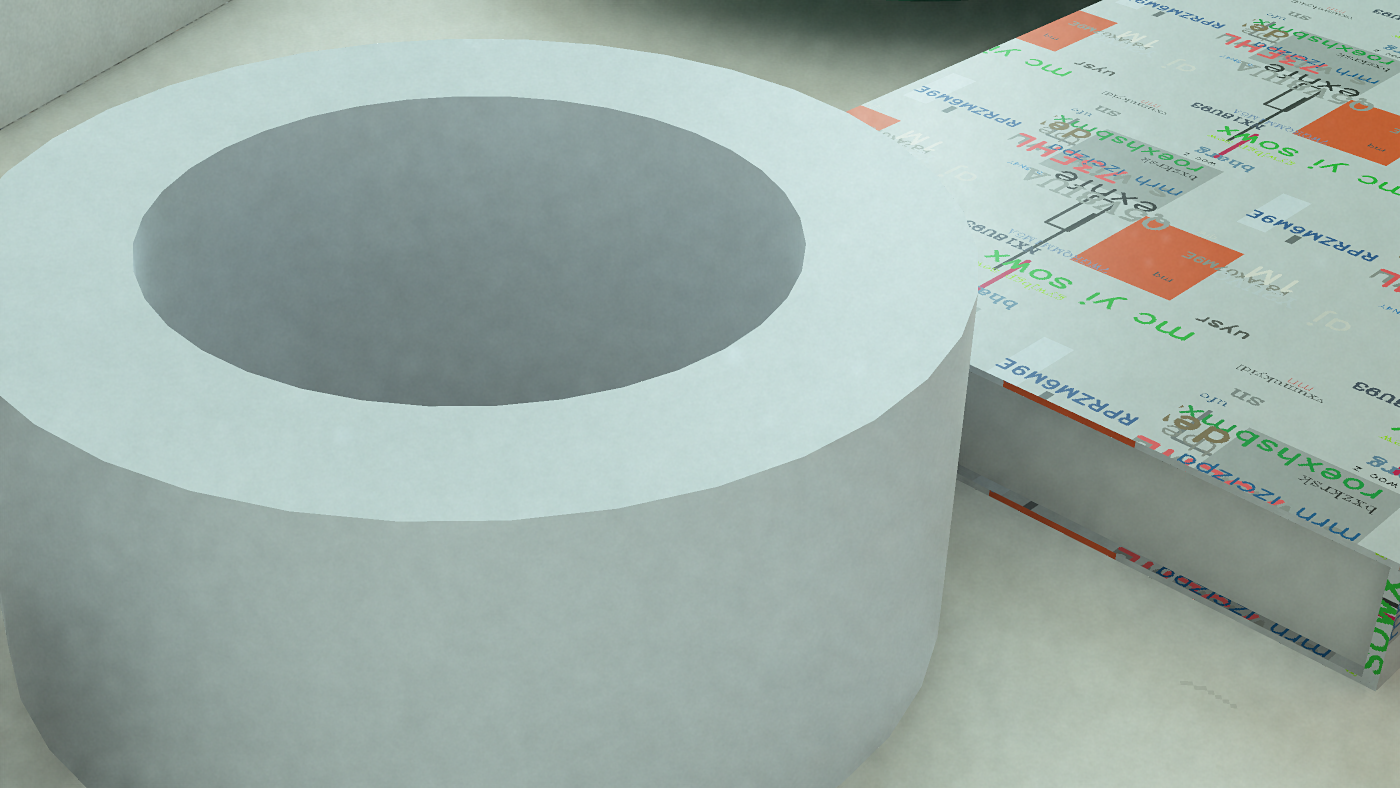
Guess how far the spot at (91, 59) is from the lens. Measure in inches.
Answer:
15.1
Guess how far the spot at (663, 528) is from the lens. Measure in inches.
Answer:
7.6
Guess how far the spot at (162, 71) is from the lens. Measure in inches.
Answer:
15.4
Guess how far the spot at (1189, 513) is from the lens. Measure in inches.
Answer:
10.1
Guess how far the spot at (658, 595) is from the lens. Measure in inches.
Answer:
7.7
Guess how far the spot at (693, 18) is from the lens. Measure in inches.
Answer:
16.6
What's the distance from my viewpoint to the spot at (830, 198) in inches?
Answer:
9.6
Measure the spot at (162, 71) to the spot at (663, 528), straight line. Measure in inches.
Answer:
9.2
